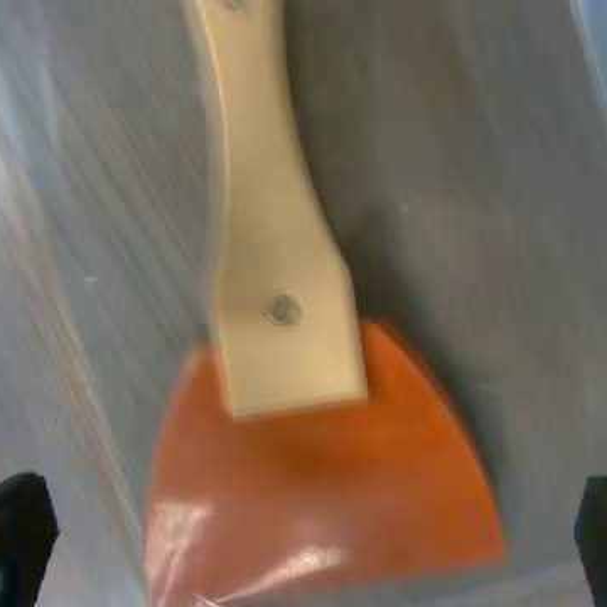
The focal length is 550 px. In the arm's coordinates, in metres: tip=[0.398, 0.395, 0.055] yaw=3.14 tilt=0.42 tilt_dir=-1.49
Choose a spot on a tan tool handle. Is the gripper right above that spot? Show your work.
Tan tool handle: pixel (285, 322)
Spot straight below the gripper: (315, 435)
Error right in the image ≈ -0.008 m
Error up in the image ≈ 0.029 m
Image right, in the arm's axes = (cos(yaw), sin(yaw)) = (cos(3.14), sin(3.14)) = (-1.000, 0.002)
Image up, in the arm's axes = (-sin(yaw), cos(yaw)) = (-0.002, -1.000)
Move = error right × image right + error up × image up = -0.008 × (-1.000, 0.002) + 0.029 × (-0.002, -1.000) = (0.008, -0.029) m
Target = tip + move = (0.398, 0.395) + (0.008, -0.029) = (0.406, 0.366) m
Distance to move = √(0.008² + (-0.029)²) = 0.030 m
Lined up (within 0.02 m)? 0.030 ≥ 0.02, so no
